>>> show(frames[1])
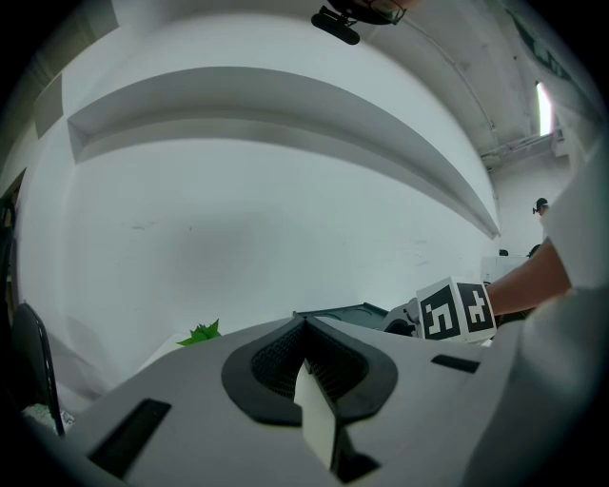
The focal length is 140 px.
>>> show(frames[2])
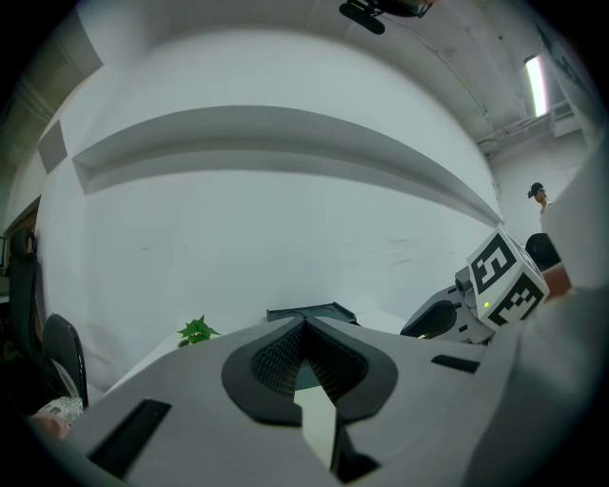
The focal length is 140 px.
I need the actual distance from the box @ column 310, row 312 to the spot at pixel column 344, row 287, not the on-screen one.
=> 17.8 cm
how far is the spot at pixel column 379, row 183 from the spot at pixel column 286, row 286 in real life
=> 64.4 cm
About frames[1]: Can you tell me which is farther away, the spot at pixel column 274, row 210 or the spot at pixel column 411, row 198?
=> the spot at pixel column 411, row 198
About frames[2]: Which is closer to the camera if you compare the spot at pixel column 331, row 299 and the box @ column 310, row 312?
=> the box @ column 310, row 312
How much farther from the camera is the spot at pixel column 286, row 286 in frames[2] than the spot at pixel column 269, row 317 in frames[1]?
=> 12.3 cm
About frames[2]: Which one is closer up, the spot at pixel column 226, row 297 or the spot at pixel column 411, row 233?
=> the spot at pixel column 226, row 297
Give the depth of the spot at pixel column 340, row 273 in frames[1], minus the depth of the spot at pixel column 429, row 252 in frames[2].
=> -27.0 cm
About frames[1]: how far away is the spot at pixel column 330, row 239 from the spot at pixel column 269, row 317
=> 28.4 cm
